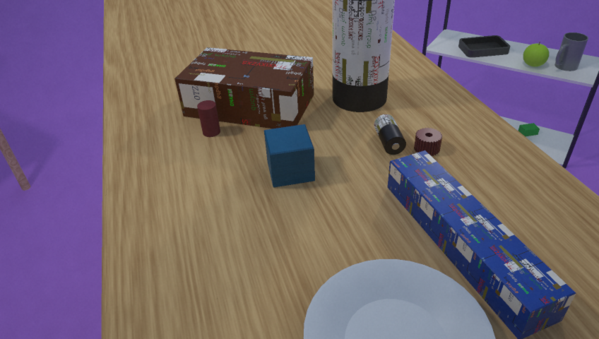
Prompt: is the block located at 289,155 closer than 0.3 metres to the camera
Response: no

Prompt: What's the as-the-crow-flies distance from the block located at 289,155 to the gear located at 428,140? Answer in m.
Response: About 0.166 metres.

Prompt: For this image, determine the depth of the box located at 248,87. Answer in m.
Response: It's about 0.591 metres away.

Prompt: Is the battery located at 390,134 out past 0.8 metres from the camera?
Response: no

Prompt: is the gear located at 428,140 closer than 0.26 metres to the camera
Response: no

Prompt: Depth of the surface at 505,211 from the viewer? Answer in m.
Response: The camera is 0.484 metres from the surface at 505,211.

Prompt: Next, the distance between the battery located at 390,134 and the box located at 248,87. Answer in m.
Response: Around 0.183 metres.

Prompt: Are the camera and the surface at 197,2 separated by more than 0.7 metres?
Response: yes

